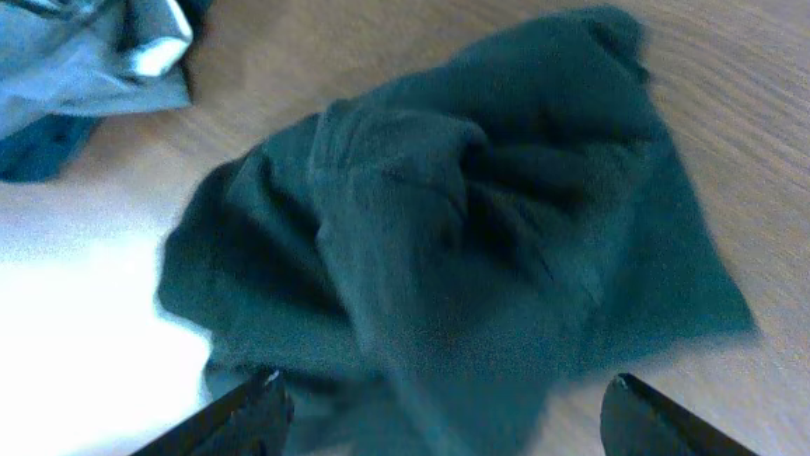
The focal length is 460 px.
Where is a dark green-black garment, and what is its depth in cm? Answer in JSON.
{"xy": [450, 242], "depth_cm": 16.5}
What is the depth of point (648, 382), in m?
0.213
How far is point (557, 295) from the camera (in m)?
0.178
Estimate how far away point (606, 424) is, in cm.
9.4
